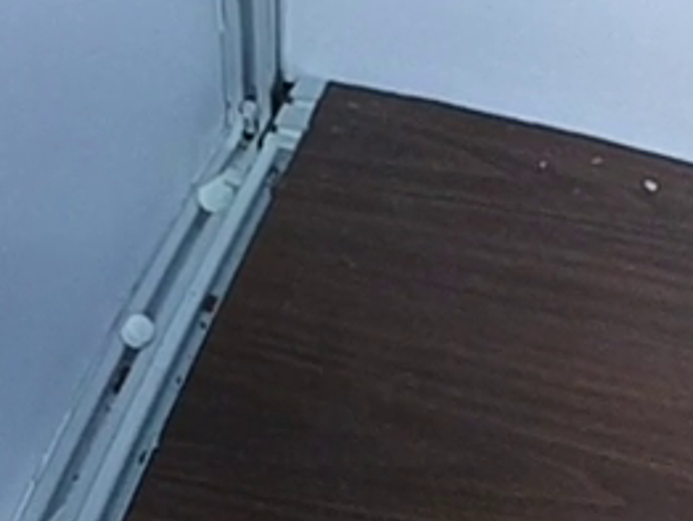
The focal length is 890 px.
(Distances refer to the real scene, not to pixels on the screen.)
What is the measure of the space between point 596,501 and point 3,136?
28.6 centimetres

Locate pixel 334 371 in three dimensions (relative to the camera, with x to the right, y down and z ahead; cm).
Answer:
(-0.5, 5.0, 40.1)

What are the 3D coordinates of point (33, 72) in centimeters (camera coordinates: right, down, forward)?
(-12.7, -7.7, 34.2)

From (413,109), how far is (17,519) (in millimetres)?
324

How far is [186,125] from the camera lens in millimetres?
515

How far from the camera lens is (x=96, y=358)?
0.457m

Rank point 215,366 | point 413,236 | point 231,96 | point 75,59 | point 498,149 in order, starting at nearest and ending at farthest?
point 75,59 < point 215,366 < point 413,236 < point 498,149 < point 231,96

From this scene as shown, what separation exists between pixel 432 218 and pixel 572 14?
0.483ft

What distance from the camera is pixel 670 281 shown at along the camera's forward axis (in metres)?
0.445

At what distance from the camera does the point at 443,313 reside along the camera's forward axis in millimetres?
427

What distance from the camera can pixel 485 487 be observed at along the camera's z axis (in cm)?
36.2

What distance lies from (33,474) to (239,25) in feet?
0.956

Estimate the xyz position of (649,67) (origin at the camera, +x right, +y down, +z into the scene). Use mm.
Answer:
(176, -115, 494)

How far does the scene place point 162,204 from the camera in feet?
1.663

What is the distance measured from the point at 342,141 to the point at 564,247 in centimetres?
14.2

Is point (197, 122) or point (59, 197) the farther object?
point (197, 122)

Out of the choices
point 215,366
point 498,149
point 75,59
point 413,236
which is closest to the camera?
point 75,59

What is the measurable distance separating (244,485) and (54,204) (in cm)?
15.0

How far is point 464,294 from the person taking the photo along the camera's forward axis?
43.5 cm

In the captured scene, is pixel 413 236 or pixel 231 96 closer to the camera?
pixel 413 236

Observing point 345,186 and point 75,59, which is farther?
point 345,186

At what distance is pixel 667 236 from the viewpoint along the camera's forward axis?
0.468m

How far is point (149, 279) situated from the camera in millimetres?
497
